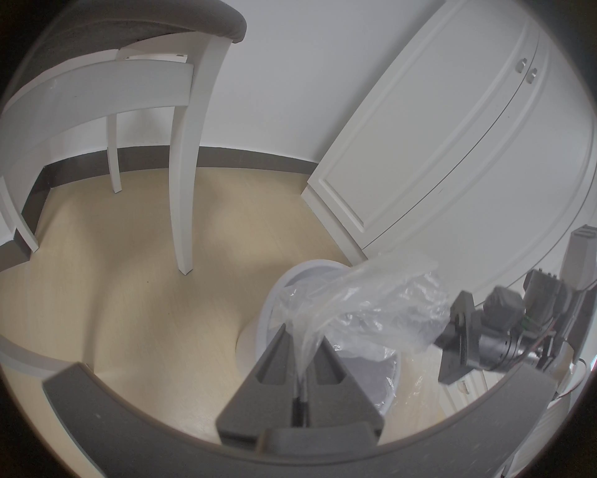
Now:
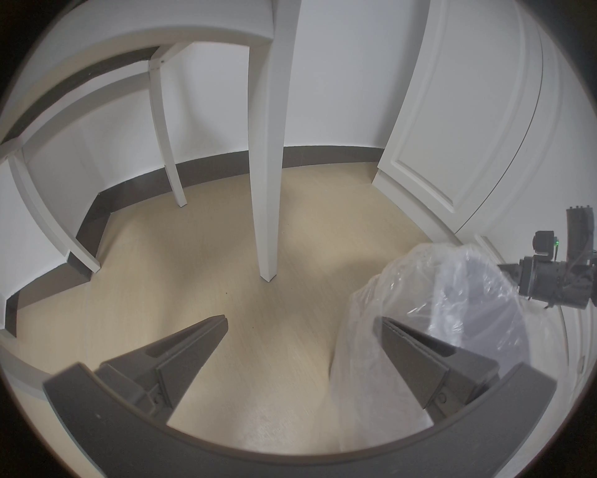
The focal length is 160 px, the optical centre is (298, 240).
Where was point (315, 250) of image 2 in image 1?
[231, 251]
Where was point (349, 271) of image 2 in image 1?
[258, 272]
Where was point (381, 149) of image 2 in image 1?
[315, 165]
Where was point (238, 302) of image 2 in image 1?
[158, 290]
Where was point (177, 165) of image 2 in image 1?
[119, 150]
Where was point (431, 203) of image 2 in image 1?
[345, 221]
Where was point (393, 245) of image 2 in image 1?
[304, 252]
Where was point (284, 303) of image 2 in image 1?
[197, 294]
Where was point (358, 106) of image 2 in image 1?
[303, 123]
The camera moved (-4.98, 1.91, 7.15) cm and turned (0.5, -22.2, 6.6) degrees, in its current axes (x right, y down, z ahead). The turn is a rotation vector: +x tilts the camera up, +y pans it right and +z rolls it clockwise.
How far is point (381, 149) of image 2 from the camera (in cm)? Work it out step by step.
In image 1: (315, 165)
Lens distortion: too large to triangulate
Depth by eye: about 81.6 cm
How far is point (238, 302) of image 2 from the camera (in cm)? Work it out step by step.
In image 1: (158, 290)
Lens distortion: too large to triangulate
Depth by eye: about 29.1 cm
